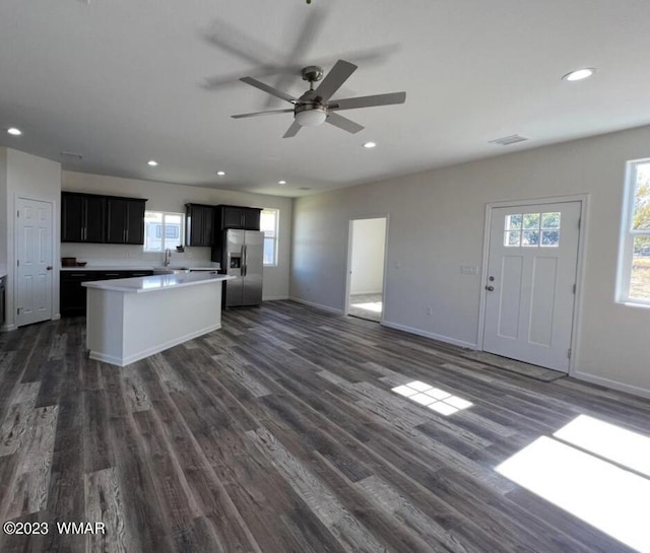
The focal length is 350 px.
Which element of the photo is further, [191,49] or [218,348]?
[218,348]

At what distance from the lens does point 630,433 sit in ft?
9.16

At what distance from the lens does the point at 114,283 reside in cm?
413

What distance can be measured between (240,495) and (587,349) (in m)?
4.00

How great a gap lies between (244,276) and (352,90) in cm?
563

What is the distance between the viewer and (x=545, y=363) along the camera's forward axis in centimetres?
432

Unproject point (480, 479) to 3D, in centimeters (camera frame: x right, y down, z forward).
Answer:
(97, 126, 217)

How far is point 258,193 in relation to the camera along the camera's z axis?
8.58 m

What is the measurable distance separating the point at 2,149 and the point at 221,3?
4.99m

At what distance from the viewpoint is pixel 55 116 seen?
3697 millimetres

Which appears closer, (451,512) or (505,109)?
(451,512)

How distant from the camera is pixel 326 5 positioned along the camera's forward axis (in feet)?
6.35

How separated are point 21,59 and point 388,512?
392 centimetres

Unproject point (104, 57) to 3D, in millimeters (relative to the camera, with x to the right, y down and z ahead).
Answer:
(-1595, -1584, 2531)

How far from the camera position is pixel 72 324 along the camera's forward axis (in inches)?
222

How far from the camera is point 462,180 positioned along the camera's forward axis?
5.20m

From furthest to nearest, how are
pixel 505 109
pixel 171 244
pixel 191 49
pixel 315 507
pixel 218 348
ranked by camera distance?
pixel 171 244 → pixel 218 348 → pixel 505 109 → pixel 191 49 → pixel 315 507

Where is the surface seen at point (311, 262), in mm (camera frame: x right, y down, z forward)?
(-333, -345, 8508)

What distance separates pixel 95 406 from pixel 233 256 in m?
5.07

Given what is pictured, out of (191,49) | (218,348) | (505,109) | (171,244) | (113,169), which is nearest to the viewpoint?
(191,49)

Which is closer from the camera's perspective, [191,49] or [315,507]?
[315,507]

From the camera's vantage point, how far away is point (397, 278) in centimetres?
630

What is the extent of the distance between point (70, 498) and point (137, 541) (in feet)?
1.79
